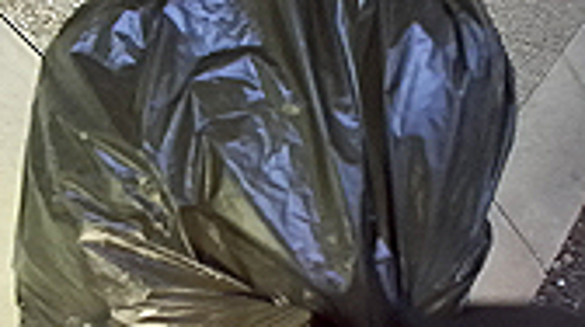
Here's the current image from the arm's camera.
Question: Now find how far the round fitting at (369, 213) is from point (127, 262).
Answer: no round fitting visible

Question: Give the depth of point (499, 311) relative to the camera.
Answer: 4.0 inches

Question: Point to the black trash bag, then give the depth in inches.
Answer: (262, 147), 5.2 inches

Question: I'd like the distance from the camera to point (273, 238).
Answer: 5.0 inches

